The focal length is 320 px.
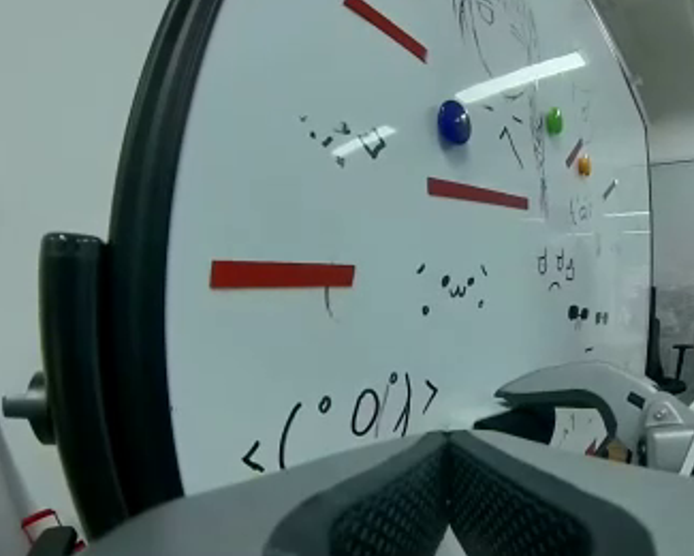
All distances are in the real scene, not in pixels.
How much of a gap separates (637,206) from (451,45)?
2.396ft

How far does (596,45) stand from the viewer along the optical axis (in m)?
0.408

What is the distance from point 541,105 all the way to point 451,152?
17.5 centimetres

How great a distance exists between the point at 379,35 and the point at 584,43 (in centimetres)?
47.9

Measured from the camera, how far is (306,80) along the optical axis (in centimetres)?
14.0

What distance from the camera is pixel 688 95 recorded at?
162.6 cm

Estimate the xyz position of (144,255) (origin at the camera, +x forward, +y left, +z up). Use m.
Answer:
(0.111, 0.072, 0.008)

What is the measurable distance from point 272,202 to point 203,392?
0.080 metres

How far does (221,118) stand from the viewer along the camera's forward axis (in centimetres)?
12.3

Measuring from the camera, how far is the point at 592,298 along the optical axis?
36.3 cm

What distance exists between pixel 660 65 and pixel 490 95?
338.3cm

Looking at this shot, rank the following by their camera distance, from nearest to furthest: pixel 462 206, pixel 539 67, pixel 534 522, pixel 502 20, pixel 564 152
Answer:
pixel 534 522 → pixel 462 206 → pixel 502 20 → pixel 539 67 → pixel 564 152

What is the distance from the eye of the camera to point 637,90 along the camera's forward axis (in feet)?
5.275

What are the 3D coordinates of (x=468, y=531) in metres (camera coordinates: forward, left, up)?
(0.078, -0.032, -0.077)

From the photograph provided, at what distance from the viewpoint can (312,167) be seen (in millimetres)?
146

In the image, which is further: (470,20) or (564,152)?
(564,152)

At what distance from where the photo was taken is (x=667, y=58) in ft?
5.031

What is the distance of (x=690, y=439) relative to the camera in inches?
3.22

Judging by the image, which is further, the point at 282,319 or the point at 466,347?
the point at 466,347

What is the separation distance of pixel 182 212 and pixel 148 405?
0.070 metres

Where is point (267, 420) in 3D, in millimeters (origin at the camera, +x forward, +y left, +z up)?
(138, 36, -61)

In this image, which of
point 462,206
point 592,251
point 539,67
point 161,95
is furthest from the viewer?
point 592,251

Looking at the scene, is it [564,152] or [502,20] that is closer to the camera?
[502,20]
